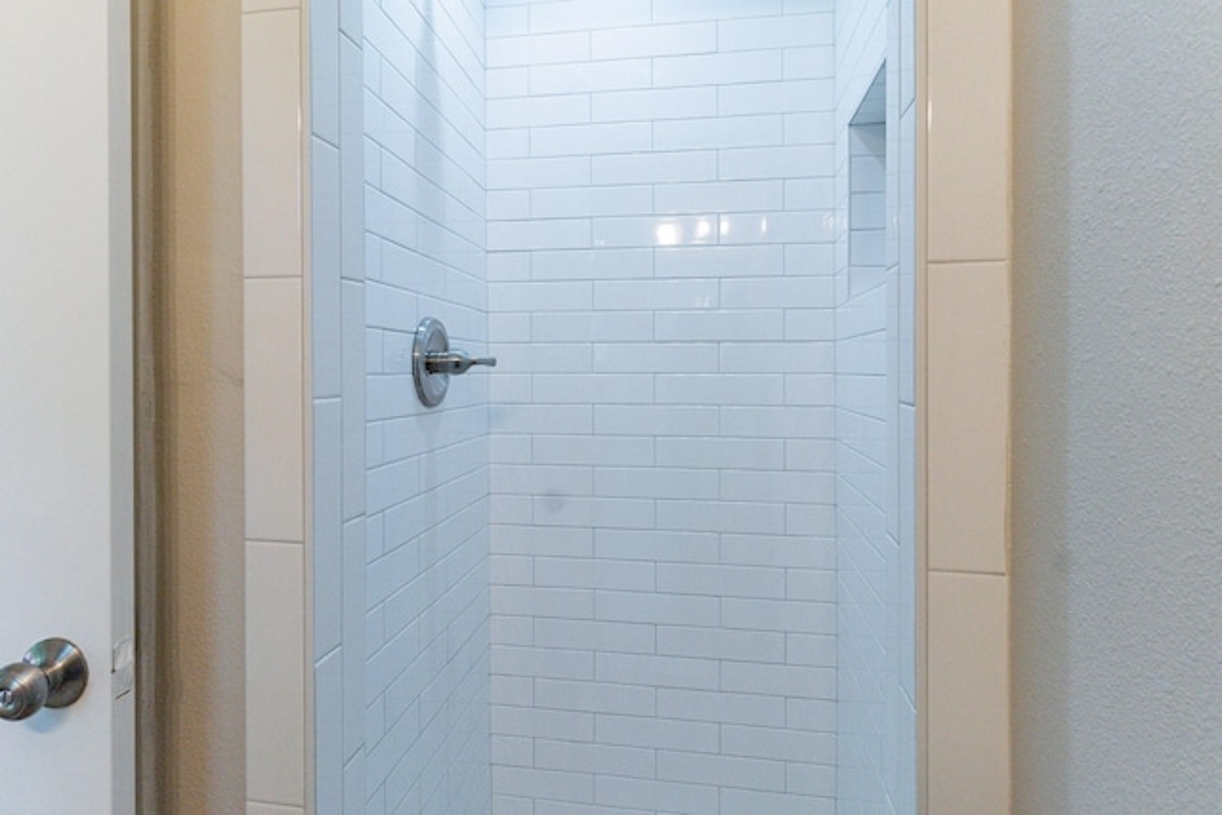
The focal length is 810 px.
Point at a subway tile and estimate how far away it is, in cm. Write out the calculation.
Pixel: (718, 69)
Edge pixels: (653, 73), (783, 63)
Apparent size = √((783 - 653)² + (73 - 63)²) = 130 px
Real size ≈ 30.7 cm
Depth = focal length · real size / apparent size = 810 · 30.7 / 130 = 191.3 cm
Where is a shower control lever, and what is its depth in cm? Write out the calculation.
Pixel: (438, 361)
Edge pixels: (436, 319), (440, 403)
Apparent size = √((440 - 436)² + (403 - 319)²) = 84 px
Real size ≈ 16.8 cm
Depth = focal length · real size / apparent size = 810 · 16.8 / 84 = 162.0 cm
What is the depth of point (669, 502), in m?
1.96
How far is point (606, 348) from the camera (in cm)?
197.9
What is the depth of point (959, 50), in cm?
90.8
